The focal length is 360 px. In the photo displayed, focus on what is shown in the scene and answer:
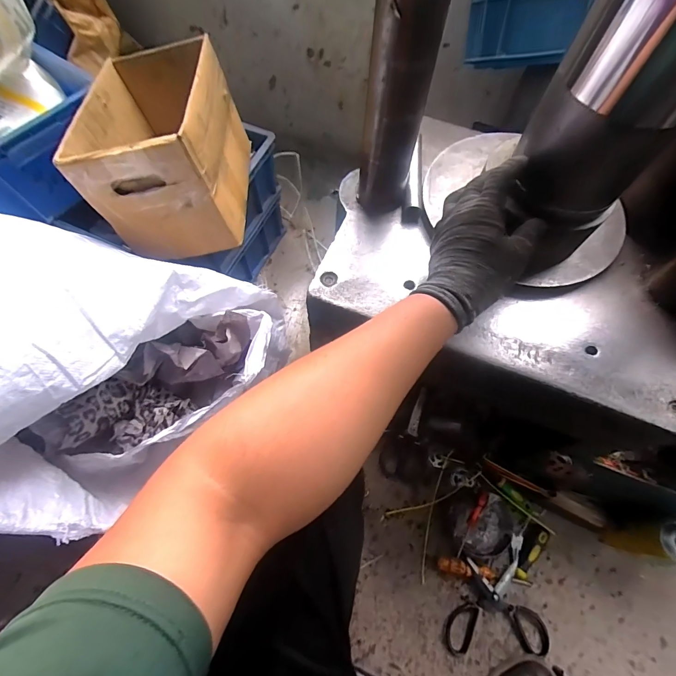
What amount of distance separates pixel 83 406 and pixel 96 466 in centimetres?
8.6

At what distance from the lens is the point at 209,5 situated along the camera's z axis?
0.929 m

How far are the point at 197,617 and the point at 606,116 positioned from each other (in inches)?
18.43

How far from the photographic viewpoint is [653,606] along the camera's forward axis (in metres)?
0.698

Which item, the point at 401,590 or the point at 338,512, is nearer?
the point at 338,512

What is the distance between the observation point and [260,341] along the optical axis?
549mm

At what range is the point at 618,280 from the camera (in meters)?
0.466

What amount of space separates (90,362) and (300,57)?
0.967 metres

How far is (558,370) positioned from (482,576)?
489 millimetres

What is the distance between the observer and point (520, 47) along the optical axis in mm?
531

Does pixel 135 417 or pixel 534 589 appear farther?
pixel 534 589

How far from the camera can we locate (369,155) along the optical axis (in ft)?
1.457

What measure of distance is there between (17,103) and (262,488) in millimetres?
830

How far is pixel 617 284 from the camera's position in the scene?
46.4 centimetres

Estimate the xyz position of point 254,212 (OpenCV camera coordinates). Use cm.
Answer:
(-19.1, -28.6, 82.4)

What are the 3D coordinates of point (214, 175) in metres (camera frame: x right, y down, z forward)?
(-0.186, -0.246, 0.547)

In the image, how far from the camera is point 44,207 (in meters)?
0.659

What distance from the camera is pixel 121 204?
529 millimetres

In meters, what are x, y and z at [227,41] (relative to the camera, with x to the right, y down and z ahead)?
(-0.301, -0.809, 0.986)

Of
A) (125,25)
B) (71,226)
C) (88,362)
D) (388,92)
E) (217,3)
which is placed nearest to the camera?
(388,92)

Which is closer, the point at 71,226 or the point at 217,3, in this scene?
the point at 71,226

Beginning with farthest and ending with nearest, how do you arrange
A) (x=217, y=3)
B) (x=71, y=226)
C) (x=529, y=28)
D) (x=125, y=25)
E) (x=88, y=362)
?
(x=125, y=25), (x=217, y=3), (x=71, y=226), (x=529, y=28), (x=88, y=362)

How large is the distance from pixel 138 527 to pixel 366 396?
0.546ft
